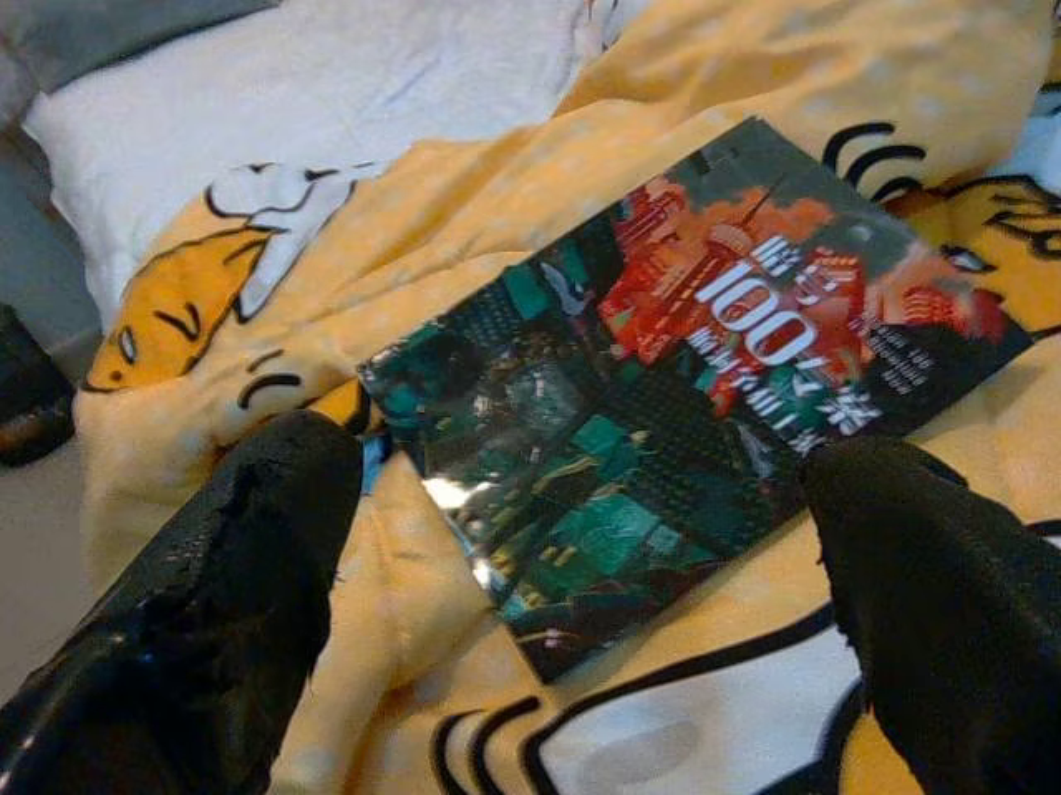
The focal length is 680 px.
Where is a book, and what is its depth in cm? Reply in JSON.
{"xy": [609, 414], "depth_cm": 23.9}
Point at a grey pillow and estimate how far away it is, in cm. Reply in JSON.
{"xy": [63, 40], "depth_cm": 106.0}
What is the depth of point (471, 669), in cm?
20.8
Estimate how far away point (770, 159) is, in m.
0.278
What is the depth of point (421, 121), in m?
0.623
